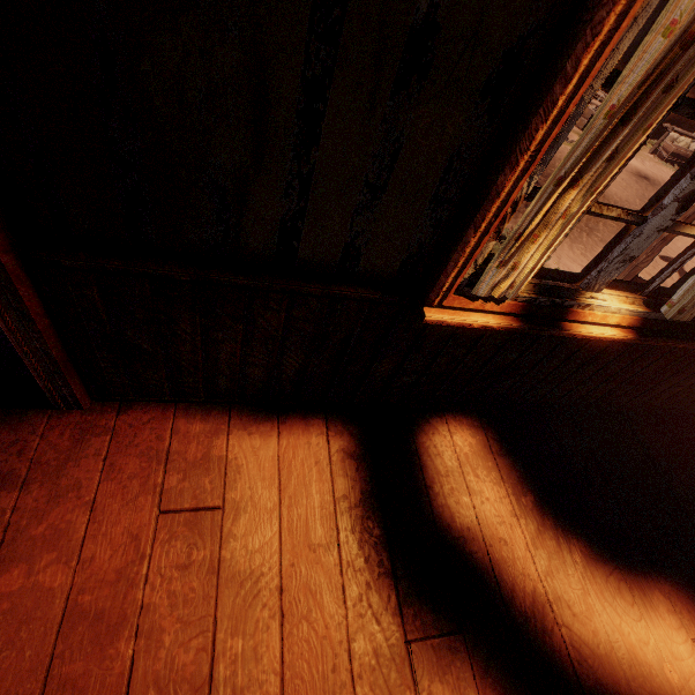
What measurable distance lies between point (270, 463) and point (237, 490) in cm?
19

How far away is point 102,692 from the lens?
3.80 ft

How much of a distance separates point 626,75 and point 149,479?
2070 mm

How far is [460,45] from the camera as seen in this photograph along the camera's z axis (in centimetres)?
87

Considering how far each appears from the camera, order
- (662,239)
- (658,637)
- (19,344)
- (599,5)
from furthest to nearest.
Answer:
(662,239), (658,637), (19,344), (599,5)

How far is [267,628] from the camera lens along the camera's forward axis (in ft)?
4.46

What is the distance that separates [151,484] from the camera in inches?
61.6

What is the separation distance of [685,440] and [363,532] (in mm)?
2580

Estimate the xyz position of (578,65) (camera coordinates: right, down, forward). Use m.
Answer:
(0.53, -0.64, 0.85)

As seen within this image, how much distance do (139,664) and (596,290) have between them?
88.9 inches

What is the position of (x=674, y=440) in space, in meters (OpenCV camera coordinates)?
(2.35, 0.67, 2.61)

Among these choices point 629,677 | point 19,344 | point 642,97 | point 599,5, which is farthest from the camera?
point 629,677

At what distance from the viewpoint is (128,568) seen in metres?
1.37

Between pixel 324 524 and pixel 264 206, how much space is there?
4.38ft

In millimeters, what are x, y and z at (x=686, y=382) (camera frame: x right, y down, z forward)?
(2242, 235, 2414)

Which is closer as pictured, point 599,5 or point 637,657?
point 599,5

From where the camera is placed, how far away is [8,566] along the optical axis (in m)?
1.29

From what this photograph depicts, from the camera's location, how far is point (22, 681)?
1.13 meters

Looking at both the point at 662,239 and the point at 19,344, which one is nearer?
the point at 19,344

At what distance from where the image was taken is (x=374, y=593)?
152cm

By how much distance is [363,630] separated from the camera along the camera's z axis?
1432 millimetres

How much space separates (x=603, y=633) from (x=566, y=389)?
123cm

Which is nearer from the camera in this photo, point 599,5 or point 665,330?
point 599,5
